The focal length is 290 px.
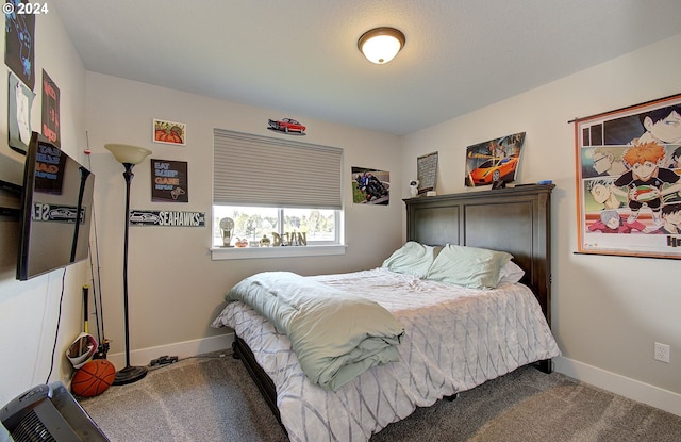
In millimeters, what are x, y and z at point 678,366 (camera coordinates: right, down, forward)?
(2236, 965, 1950)

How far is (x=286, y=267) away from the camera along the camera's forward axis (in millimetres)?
3266

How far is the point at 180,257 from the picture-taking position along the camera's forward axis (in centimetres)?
275

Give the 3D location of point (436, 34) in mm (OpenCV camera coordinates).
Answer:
(637, -1232, 1949)

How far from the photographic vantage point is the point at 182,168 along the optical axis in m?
2.77

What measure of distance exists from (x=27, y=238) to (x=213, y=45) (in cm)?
165

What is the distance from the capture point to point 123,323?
2.53 m

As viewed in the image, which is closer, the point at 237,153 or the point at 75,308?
the point at 75,308

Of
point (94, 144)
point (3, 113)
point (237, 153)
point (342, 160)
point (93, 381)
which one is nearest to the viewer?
point (3, 113)

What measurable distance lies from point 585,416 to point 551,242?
1298mm

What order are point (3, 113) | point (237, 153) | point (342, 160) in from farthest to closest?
point (342, 160), point (237, 153), point (3, 113)

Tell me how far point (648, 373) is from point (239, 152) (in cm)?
379

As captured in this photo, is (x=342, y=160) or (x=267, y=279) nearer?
(x=267, y=279)

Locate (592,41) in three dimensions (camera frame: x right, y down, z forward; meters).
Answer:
(1.73, -1.23, 2.02)

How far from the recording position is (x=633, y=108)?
2.14 meters

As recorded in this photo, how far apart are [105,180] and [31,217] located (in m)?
1.63

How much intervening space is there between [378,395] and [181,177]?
248cm

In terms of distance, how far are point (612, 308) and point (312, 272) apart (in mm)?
2674

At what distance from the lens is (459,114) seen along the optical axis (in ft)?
10.9

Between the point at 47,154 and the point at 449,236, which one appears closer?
the point at 47,154

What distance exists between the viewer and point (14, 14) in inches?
51.6

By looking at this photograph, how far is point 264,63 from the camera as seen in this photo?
90.7 inches

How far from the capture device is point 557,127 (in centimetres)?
255
